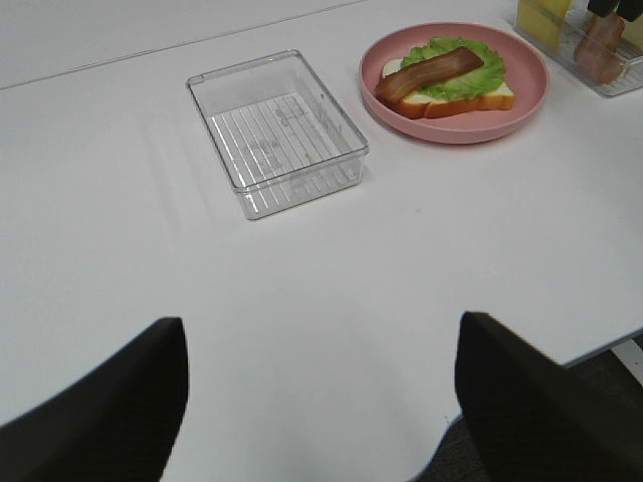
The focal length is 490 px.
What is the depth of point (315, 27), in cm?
69.7
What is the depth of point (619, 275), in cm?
41.6
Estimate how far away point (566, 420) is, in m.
0.074
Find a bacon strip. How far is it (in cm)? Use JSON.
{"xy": [430, 69], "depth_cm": 55.8}
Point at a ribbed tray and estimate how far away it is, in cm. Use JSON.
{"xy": [302, 185], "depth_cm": 46.5}
